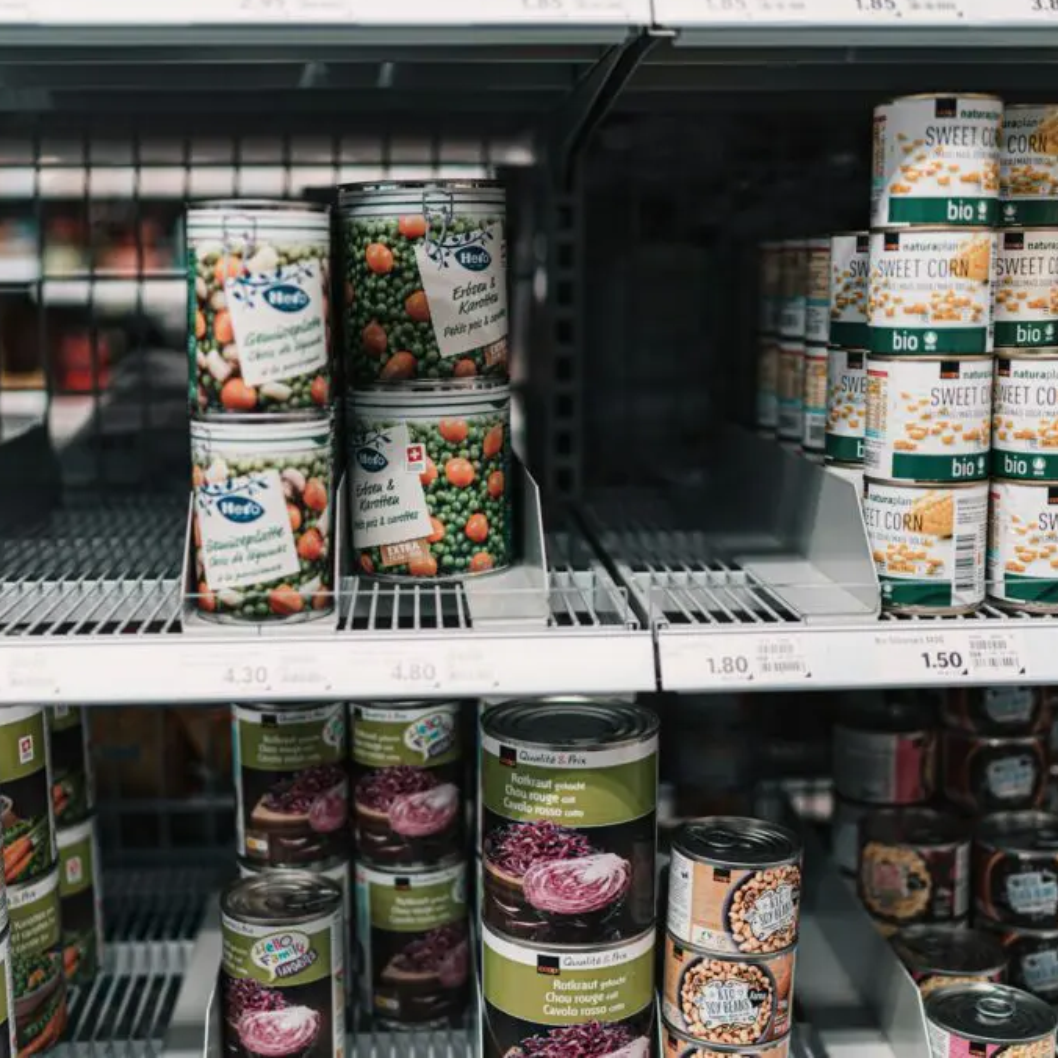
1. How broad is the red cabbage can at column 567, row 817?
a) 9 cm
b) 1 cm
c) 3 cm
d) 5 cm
a)
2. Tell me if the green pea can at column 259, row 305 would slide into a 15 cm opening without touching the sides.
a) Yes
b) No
a)
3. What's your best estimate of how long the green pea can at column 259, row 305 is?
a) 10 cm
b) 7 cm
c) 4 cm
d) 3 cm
a)
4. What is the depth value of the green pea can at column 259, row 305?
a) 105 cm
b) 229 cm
a)
